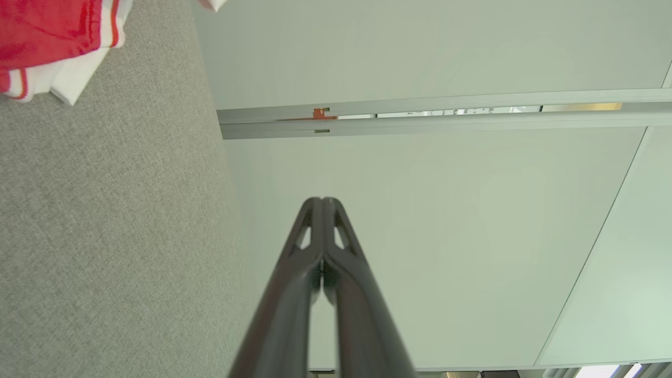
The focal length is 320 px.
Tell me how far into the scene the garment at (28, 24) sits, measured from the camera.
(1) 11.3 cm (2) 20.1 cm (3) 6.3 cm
(1) 11.3 cm
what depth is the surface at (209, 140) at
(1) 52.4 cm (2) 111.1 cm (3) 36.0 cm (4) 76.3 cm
(3) 36.0 cm
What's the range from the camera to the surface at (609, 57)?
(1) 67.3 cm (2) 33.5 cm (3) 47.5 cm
(1) 67.3 cm
